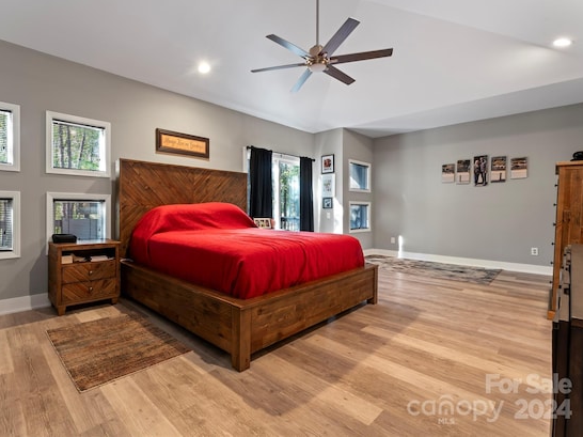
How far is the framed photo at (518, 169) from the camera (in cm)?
513.7
